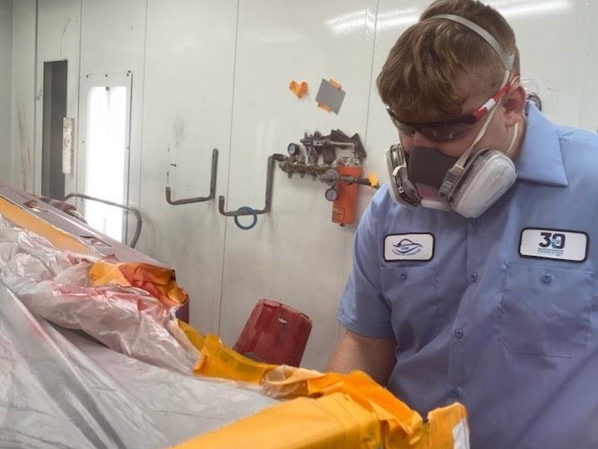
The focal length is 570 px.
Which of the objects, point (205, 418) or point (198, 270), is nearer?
point (205, 418)

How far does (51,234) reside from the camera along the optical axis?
1.63 m

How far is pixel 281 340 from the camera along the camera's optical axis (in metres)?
1.37

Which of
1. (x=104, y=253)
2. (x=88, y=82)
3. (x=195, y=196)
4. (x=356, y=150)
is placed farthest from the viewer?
(x=88, y=82)

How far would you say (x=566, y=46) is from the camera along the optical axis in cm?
174

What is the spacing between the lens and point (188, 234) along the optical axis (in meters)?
3.25

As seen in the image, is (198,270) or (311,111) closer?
(311,111)

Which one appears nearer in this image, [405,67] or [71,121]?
[405,67]

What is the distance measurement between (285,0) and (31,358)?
2.22 metres

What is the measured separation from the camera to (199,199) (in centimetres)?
303

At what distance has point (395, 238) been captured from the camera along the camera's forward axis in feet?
3.86

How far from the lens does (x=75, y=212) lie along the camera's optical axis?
2646 millimetres

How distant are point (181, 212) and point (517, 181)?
2.48 meters

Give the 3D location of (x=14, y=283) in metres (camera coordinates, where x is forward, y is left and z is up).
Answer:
(0.99, 0.49, -0.10)

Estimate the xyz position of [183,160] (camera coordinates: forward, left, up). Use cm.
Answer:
(322, 65, 36)

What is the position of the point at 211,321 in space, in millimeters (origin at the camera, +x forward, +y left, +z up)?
(3147, 483, -533)

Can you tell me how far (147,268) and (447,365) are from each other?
636 millimetres

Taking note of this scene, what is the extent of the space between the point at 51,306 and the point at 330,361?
0.63 metres

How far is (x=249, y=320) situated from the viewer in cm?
141

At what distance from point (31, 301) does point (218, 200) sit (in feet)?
7.06

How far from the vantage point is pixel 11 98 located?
4.93m

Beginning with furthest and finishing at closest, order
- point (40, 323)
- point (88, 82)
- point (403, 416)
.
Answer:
1. point (88, 82)
2. point (40, 323)
3. point (403, 416)

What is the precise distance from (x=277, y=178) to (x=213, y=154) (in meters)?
0.51
